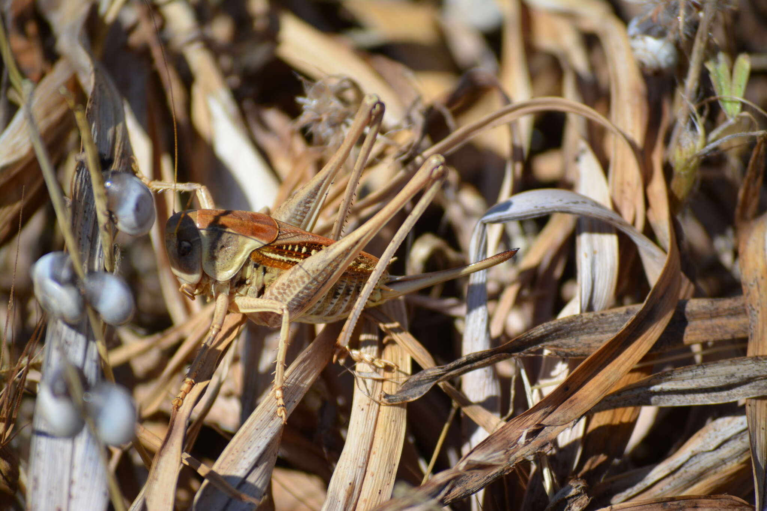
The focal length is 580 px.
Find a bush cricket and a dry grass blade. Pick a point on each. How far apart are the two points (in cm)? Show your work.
Bush cricket: at (298, 254), depth ≈ 8.5 cm
Dry grass blade: at (593, 336), depth ≈ 8.1 cm
Difference across the image ≈ 4.3 cm
Depth difference = 8.5 − 8.1 = 0.4 cm
Distance = √(difference across the image² + depth difference²) = √(4.3² + 0.4²) = 4.3 cm
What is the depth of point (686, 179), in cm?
9.4
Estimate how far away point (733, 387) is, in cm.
7.7
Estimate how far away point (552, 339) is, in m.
0.081
